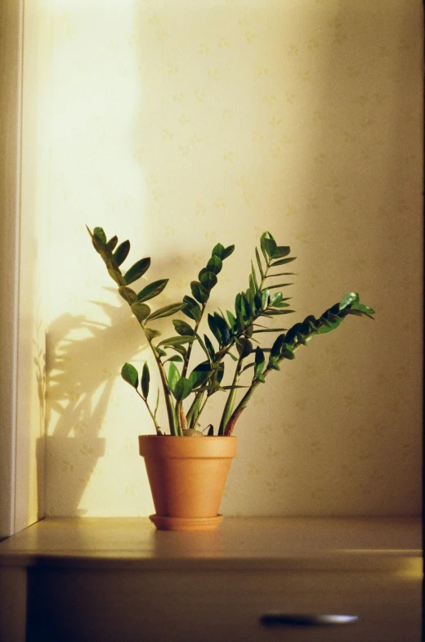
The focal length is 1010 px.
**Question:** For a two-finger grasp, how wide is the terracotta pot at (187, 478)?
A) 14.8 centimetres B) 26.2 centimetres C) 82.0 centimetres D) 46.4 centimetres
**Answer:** A

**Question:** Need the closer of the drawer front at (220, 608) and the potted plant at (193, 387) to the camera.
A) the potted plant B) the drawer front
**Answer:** B

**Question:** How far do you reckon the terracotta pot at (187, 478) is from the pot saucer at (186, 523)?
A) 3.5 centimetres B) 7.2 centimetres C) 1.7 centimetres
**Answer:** B

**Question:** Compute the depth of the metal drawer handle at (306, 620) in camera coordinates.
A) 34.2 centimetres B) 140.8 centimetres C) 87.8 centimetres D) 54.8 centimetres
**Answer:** B

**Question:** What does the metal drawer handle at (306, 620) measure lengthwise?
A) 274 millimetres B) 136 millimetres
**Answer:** B

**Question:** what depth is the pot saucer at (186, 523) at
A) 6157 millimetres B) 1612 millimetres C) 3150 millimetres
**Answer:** B

